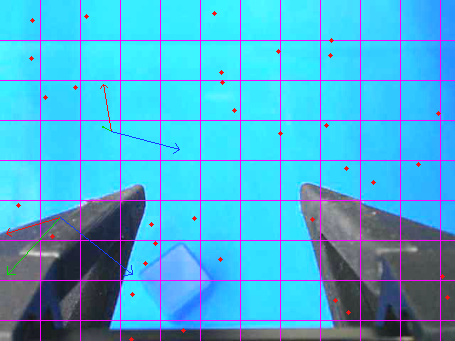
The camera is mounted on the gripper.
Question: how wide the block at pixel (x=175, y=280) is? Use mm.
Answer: 40 millimeters

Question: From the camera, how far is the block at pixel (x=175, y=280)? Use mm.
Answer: 327 millimeters

